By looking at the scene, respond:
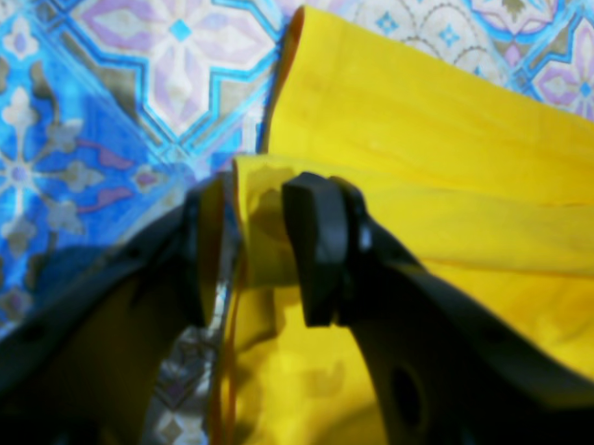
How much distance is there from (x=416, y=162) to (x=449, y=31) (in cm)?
7.7

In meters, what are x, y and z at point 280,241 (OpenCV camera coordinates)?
(-0.007, 0.008, 0.145)

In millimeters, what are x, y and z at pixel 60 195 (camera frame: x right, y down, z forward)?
(-97, -11, 138)

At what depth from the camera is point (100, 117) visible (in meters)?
0.143

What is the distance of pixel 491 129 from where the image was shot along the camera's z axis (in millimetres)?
206

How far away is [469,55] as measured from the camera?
0.204 metres

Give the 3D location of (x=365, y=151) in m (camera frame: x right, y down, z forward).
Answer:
(0.033, -0.035, 0.179)

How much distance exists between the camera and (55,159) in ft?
0.450

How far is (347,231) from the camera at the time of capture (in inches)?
3.55

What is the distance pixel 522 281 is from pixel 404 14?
0.162 m

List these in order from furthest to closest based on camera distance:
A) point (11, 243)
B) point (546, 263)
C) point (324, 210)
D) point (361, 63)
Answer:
point (546, 263)
point (361, 63)
point (11, 243)
point (324, 210)

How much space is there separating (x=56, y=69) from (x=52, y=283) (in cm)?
8.8

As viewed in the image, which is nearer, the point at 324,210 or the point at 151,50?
the point at 324,210

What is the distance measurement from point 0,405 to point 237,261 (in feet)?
0.343

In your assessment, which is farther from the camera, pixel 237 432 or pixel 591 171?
pixel 591 171

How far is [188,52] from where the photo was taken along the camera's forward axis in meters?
0.155

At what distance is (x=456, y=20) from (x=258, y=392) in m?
0.219

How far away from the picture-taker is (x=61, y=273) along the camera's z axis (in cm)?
13.8

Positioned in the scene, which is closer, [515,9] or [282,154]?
[282,154]

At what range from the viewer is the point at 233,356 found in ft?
0.492

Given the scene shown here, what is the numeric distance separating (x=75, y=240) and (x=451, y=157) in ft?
0.628

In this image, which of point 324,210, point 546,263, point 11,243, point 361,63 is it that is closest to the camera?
point 324,210

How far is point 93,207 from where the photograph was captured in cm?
14.2
